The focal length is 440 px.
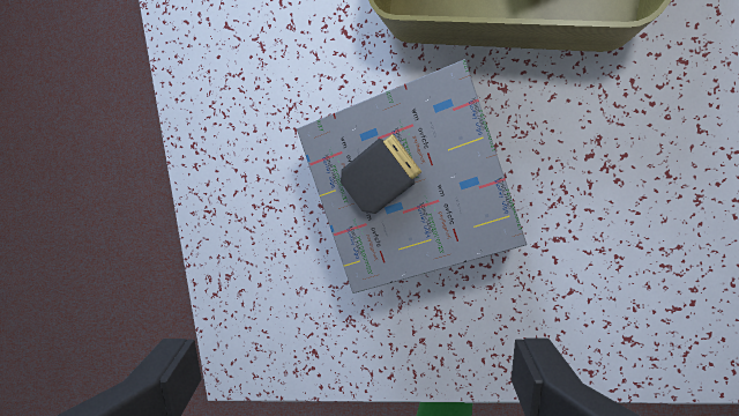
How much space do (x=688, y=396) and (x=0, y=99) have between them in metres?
1.883

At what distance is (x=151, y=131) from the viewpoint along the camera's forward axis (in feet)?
4.229

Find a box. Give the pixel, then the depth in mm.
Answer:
[441,197], 307 mm

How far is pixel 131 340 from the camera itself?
139.1 cm

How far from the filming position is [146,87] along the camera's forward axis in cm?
127.8

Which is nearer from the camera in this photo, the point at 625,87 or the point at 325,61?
the point at 625,87

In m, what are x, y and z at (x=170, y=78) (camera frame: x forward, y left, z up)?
(0.438, 0.199, 0.130)

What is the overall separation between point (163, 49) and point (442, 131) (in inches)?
12.12

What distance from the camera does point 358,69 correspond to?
1.269 feet

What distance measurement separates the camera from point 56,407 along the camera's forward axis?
1508 millimetres

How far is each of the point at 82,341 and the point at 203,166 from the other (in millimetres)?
1362

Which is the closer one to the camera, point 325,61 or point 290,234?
point 325,61

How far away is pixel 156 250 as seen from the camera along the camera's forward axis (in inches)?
52.32

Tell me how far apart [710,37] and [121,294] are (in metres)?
1.532

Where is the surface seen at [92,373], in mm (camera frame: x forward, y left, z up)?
(1448, 914, -548)

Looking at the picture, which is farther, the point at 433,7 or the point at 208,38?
the point at 208,38

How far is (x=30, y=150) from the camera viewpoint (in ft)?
4.652

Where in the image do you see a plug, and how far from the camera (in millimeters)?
[379, 175], 304 millimeters

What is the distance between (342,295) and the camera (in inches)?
16.28
